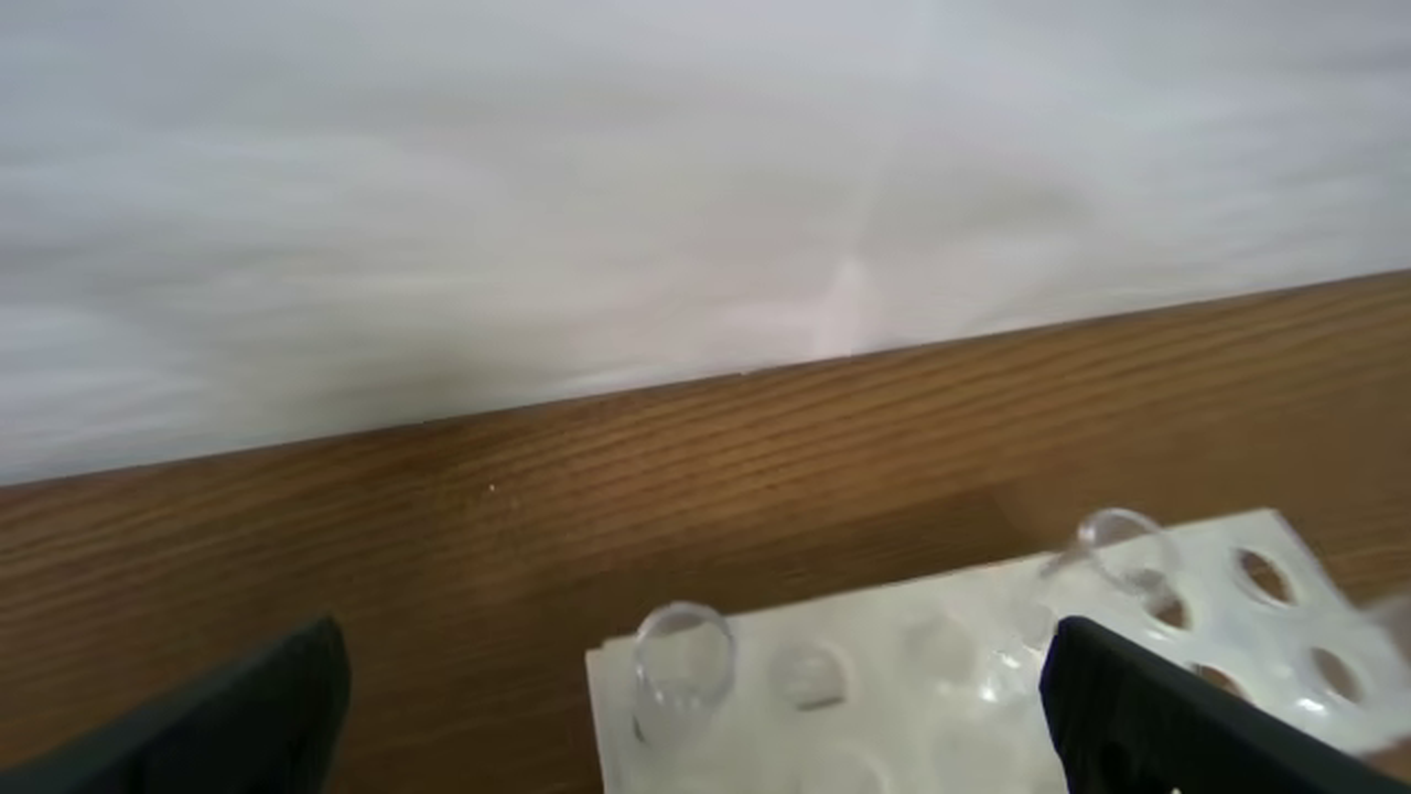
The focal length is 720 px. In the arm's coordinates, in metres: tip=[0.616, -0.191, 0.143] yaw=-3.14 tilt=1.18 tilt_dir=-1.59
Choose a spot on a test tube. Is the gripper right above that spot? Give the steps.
Test tube: pixel (684, 649)
Spot straight below the gripper: (675, 768)
Gap right in the picture ≈ 0.000 m
Gap up in the picture ≈ 0.024 m
Picture right, in the arm's axes = (cos(yaw), sin(yaw)) = (cos(-3.14), sin(-3.14)) = (-1.000, -0.002)
Picture up, in the arm's axes = (-sin(yaw), cos(yaw)) = (0.002, -1.000)
Move = gap right · picture right + gap up · picture up = 0.000 · (-1.000, -0.002) + 0.024 · (0.002, -1.000) = (0.000, -0.024) m
Goal = tip + move = (0.616, -0.191) + (0.000, -0.024) = (0.616, -0.215) m
Length of the move = √(0.000² + (-0.024)²) = 0.024 m
Lined up (within 0.02 m)? 0.024 ≥ 0.02, so no
